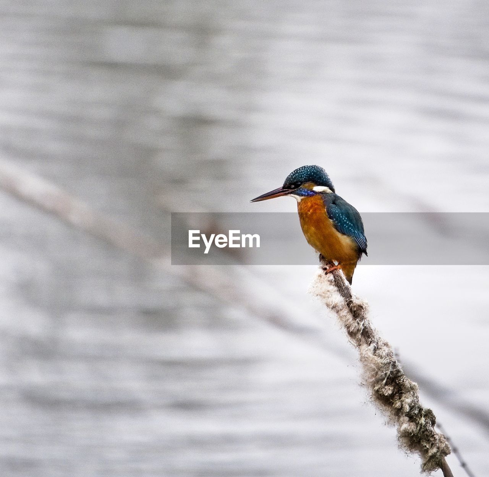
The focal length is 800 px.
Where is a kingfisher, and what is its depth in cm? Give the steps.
Location: (324, 218)
Opposite edges: (292, 171), (356, 266)
Size in the image = sqrt((356 - 292)^2 + (266 - 171)^2) = 115 px
Physical size ≈ 11.2 cm
Distance = focal length * physical size / size in the image = 800 * 11.2 / 115 = 77.9 cm
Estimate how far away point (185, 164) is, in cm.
104.8
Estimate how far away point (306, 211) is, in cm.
79.0
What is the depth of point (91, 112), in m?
1.088
